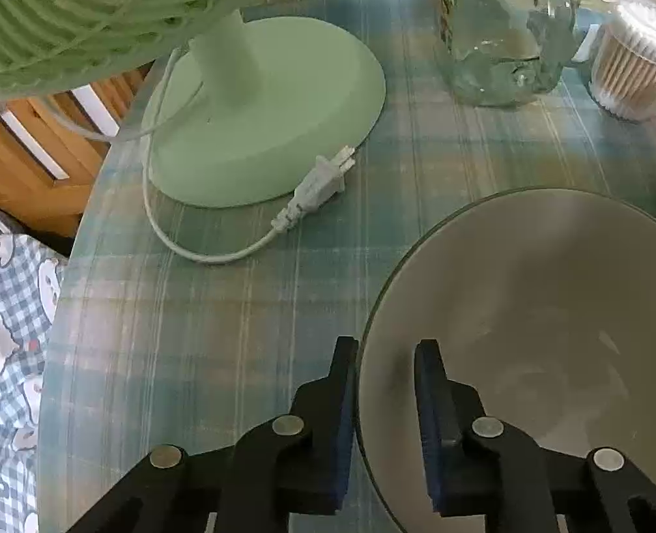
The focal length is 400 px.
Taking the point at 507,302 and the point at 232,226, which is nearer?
the point at 507,302

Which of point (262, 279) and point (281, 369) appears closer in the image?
point (281, 369)

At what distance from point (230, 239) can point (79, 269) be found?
110mm

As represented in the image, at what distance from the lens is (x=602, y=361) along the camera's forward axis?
0.127 meters

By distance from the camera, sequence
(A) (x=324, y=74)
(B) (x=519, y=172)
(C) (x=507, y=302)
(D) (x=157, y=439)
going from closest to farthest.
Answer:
1. (C) (x=507, y=302)
2. (D) (x=157, y=439)
3. (B) (x=519, y=172)
4. (A) (x=324, y=74)

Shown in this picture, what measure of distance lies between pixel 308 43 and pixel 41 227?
640 mm

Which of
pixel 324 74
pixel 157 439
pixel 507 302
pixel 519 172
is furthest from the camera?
pixel 324 74

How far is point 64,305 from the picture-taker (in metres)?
0.214

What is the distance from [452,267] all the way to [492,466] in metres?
0.073

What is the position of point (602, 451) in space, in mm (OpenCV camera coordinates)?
(54, 39, 61)

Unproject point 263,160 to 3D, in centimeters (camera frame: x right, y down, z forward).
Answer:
(-3.6, -5.7, 21.2)

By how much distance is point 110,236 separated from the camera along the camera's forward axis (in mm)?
228

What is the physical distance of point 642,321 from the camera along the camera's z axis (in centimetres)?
11.4

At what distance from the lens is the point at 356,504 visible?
15.0 cm

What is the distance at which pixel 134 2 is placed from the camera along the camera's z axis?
0.083 meters

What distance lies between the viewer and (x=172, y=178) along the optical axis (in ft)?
0.737

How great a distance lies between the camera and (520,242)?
12.8cm

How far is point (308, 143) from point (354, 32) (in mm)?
126

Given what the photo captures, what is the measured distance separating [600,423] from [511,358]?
4.8 cm

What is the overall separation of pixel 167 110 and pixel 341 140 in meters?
0.122

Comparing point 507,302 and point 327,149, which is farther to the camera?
point 327,149

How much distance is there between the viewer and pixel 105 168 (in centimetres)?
25.7

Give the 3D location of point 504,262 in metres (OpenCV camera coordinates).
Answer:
(0.062, -0.001, 0.132)
